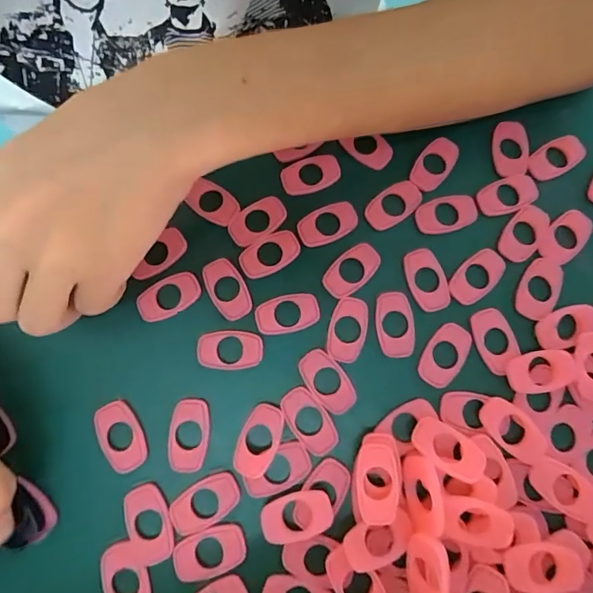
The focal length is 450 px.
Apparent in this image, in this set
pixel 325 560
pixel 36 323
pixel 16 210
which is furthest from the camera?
pixel 325 560

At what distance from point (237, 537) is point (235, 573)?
0.015 metres

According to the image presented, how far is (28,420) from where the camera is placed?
24.2 cm

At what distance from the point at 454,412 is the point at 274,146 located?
15.3 cm

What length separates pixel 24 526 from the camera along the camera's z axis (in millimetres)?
217

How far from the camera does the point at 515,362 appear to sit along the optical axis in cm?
22.9

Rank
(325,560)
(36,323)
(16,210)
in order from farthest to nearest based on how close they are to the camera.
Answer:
1. (325,560)
2. (36,323)
3. (16,210)

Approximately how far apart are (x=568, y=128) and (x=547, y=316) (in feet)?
0.354

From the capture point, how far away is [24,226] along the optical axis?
165mm

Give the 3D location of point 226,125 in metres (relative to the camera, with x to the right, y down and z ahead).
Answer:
(-0.027, -0.066, 0.165)

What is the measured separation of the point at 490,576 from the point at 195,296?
0.602 feet

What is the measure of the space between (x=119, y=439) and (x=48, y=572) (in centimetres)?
6.5

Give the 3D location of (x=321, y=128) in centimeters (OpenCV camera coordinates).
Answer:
(1.0, -6.9, 17.6)

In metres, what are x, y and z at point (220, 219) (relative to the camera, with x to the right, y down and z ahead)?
(-0.041, -0.043, 0.240)

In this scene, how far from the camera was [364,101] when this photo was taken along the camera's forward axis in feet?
0.576

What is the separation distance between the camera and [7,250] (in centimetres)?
16.9

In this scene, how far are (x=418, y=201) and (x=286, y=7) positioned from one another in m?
0.174

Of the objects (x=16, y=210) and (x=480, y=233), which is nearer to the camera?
(x=16, y=210)

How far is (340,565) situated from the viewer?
21.4 centimetres

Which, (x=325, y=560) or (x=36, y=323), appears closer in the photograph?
(x=36, y=323)

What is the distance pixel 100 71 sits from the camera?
9.96 inches

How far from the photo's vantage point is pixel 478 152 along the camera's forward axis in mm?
249
